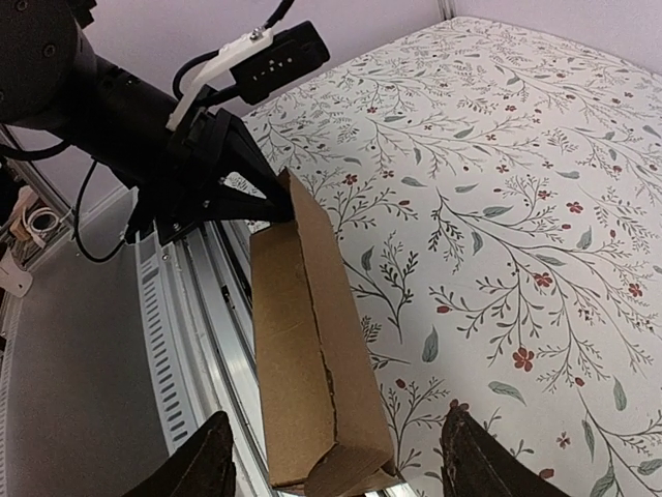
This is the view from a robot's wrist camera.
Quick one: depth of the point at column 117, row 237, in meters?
0.515 m
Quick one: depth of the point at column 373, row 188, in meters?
0.394 m
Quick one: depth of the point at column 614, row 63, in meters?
0.428 m
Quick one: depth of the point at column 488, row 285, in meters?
0.276 m
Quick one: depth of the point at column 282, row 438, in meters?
0.155 m
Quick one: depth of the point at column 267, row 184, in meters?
0.229 m
